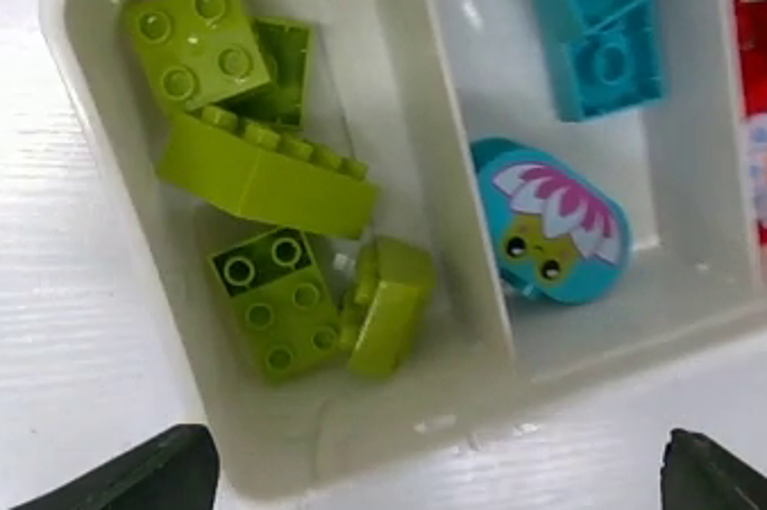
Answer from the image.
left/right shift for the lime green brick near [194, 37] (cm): left by 6.7
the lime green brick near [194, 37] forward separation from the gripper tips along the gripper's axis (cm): 13.6
